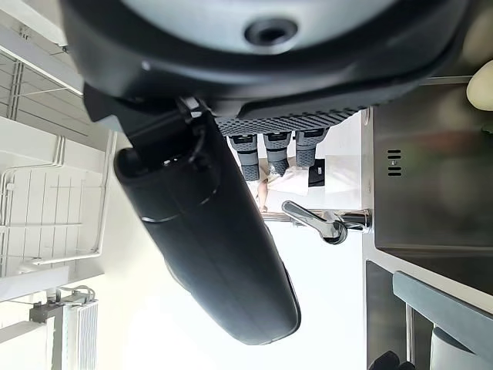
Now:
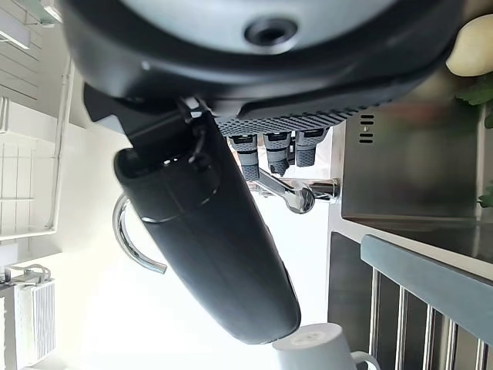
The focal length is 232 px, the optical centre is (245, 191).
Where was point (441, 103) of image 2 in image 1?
[470, 133]
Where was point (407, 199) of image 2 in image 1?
[442, 228]
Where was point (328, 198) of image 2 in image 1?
[361, 228]
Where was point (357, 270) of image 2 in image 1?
[392, 302]
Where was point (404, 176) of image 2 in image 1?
[437, 205]
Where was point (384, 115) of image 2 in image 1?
[410, 145]
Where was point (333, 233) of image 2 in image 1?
[367, 261]
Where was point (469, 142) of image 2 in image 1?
out of view
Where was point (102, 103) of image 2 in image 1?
on the gripper
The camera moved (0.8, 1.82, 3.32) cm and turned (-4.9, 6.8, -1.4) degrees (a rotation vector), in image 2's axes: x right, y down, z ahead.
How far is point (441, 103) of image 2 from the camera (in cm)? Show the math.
Match in image 1: (470, 133)
Lens distortion: small
Without the rotation = (470, 133) rotated by (4.9, -6.8, 1.4) degrees = (428, 123)
Disparity in y = 123 - 103 = 20 px
Pixels from centre = 123 - 191 = -68 px
Depth = (focal length * move down - pixels from centre * move ahead) / disparity = (232 * 1.82 - (-68) * 3.32) / 20 = (422.24 - (-225.76)) / 20 = 648 / 20 = 32.4 cm
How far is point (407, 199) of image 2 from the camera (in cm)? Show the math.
Match in image 1: (442, 228)
Lens distortion: small
Without the rotation = (442, 228) rotated by (4.9, -6.8, 1.4) degrees = (397, 210)
Disparity in y = 210 - 199 = 11 px
Pixels from centre = 210 - 191 = 19 px
Depth = (focal length * move down - pixels from centre * move ahead) / disparity = (232 * 1.82 - 19 * 3.32) / 11 = (422.24 - 63.08) / 11 = 359.16 / 11 = 32.7 cm
